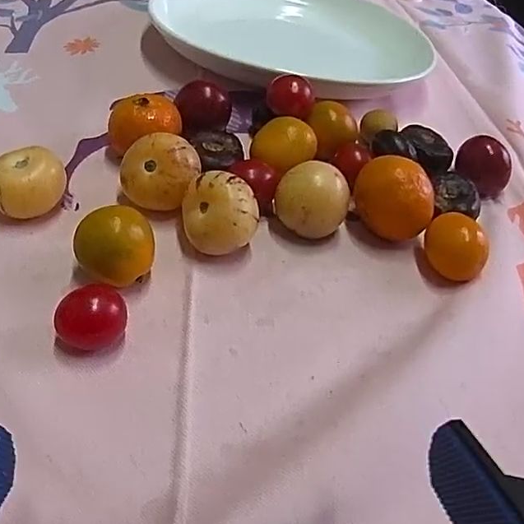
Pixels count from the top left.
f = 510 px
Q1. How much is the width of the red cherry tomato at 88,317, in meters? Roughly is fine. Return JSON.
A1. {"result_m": 0.03}

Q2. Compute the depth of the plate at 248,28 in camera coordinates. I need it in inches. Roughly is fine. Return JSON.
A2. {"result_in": 17}

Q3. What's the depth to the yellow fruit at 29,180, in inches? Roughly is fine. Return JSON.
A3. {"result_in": 10}

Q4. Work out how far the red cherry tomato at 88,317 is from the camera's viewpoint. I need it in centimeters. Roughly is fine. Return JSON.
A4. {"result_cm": 20}

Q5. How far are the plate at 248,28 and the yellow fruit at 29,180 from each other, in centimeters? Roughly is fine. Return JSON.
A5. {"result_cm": 29}

